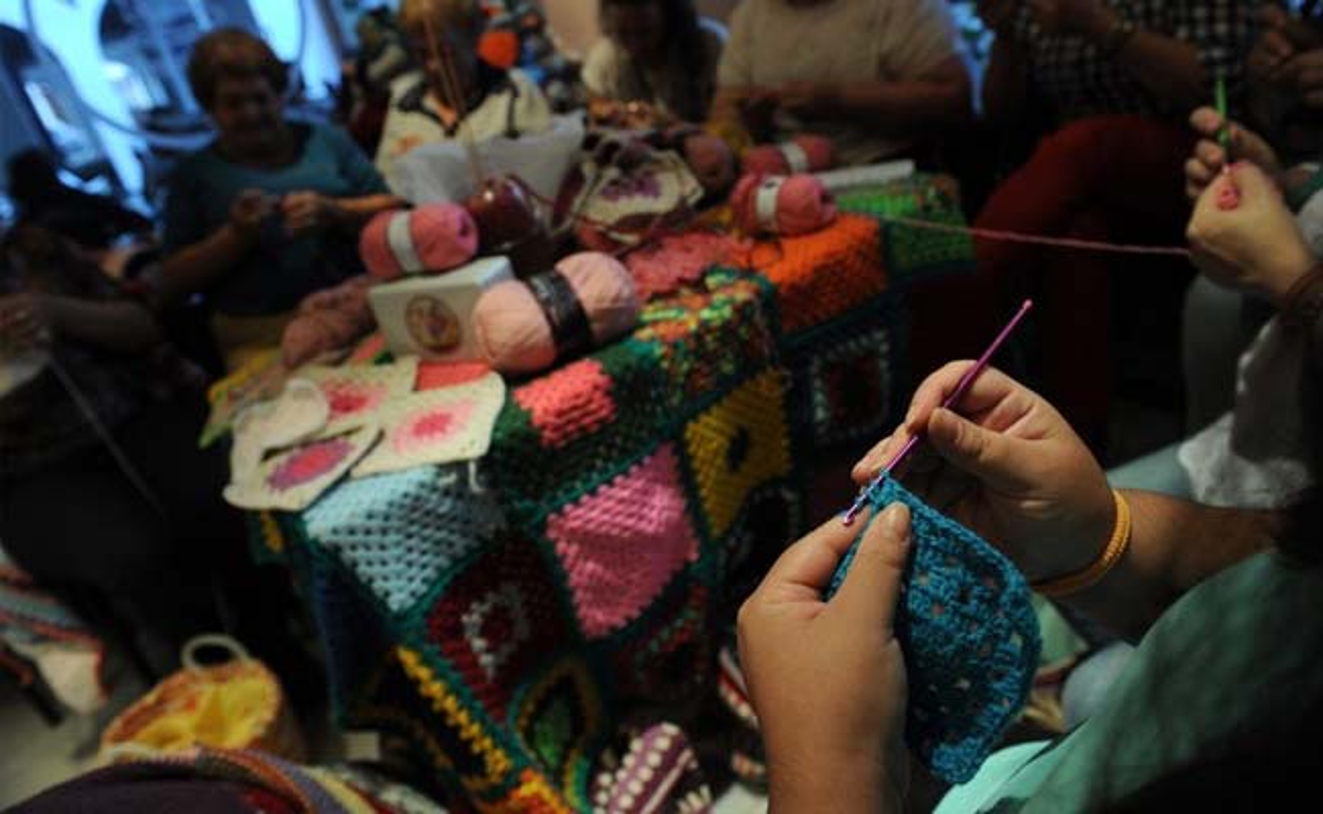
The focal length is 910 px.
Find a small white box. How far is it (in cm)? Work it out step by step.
Pixel: (436, 310)
Endpoints: (383, 334), (513, 275)
Apparent size = sqrt((513 - 383)^2 + (334 - 275)^2) = 143 px
Physical size ≈ 13.3 cm
Depth = focal length * physical size / apparent size = 910 * 13.3 / 143 = 84.6 cm
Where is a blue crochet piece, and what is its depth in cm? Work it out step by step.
Pixel: (959, 637)
Endpoints: (902, 487), (971, 776)
Apparent size = sqrt((971 - 902)^2 + (776 - 487)^2) = 297 px
Physical size ≈ 15.3 cm
Depth = focal length * physical size / apparent size = 910 * 15.3 / 297 = 46.9 cm
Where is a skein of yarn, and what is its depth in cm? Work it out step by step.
Pixel: (556, 312)
Endpoints: (479, 340), (634, 285)
Apparent size = sqrt((634 - 479)^2 + (340 - 285)^2) = 164 px
Physical size ≈ 14.3 cm
Depth = focal length * physical size / apparent size = 910 * 14.3 / 164 = 79.3 cm
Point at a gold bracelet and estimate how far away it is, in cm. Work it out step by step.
Pixel: (1096, 564)
Endpoints: (1057, 597), (1128, 503)
Apparent size = sqrt((1128 - 1057)^2 + (597 - 503)^2) = 118 px
Physical size ≈ 6.8 cm
Depth = focal length * physical size / apparent size = 910 * 6.8 / 118 = 52.4 cm
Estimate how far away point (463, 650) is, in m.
0.762
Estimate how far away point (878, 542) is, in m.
0.437
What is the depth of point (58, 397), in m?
1.027
